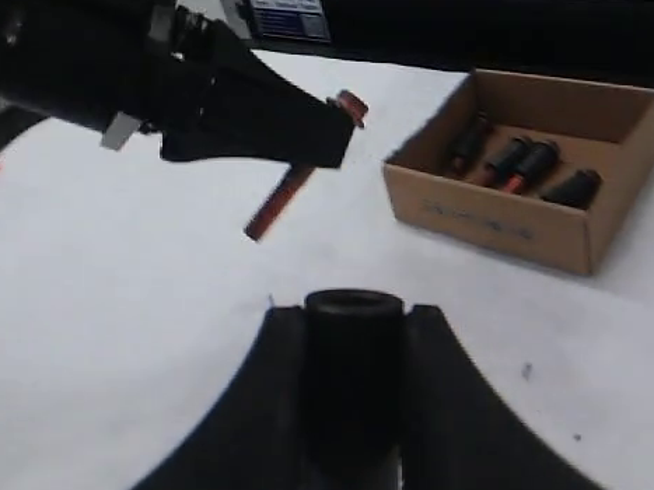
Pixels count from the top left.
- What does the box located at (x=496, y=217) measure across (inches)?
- 6 inches
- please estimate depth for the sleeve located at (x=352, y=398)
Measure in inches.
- 4 inches
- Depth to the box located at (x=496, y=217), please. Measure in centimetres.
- 45 centimetres
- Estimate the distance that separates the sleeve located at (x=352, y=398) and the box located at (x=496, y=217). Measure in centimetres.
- 36 centimetres
